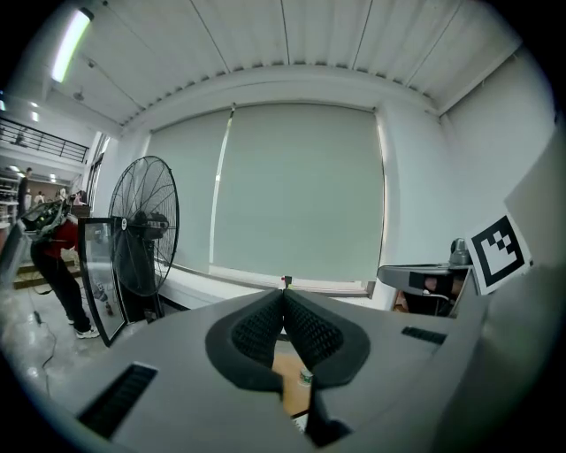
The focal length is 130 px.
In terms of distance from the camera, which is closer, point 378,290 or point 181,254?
point 378,290

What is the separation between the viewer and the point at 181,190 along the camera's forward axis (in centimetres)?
162.4

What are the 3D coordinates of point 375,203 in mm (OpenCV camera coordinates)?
(1047, -236, 1347)

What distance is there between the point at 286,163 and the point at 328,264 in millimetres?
1230

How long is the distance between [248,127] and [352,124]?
1.372 metres

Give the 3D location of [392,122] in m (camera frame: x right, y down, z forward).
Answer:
(1.311, -1.236, 1.110)

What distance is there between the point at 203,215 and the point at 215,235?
0.314m

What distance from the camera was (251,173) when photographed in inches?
59.11

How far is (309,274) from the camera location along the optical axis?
142.0 cm

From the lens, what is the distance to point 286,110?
1476mm

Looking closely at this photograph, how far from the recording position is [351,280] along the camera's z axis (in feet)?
4.492

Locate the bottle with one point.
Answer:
(305, 379)

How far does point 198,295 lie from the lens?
132.7cm

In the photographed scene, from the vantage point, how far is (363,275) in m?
1.355

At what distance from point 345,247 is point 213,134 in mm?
2289

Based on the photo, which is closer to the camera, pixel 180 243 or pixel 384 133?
pixel 384 133

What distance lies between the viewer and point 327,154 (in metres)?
1.411
